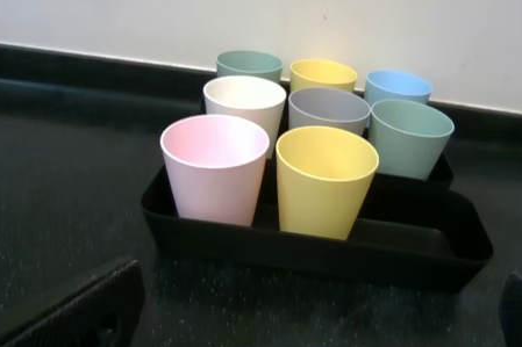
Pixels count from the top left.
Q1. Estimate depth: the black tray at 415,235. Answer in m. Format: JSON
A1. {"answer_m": 0.348}

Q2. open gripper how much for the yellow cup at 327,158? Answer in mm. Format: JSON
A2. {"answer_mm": 64}

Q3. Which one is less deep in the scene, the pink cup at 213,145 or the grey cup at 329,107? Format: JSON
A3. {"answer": "pink cup"}

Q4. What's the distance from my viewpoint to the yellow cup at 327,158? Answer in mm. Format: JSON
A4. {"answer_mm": 315}

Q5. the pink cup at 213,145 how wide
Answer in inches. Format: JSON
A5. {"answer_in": 2.6}

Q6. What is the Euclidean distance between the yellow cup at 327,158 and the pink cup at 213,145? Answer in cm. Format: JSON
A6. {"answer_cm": 9.4}

